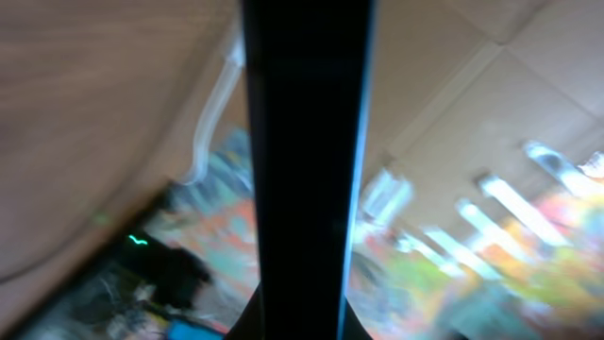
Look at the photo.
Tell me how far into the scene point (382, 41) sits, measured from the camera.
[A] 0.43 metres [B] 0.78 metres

[B]

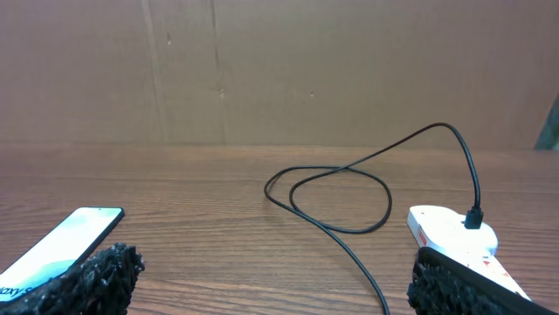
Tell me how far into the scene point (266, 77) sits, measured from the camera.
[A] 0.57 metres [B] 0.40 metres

[A]

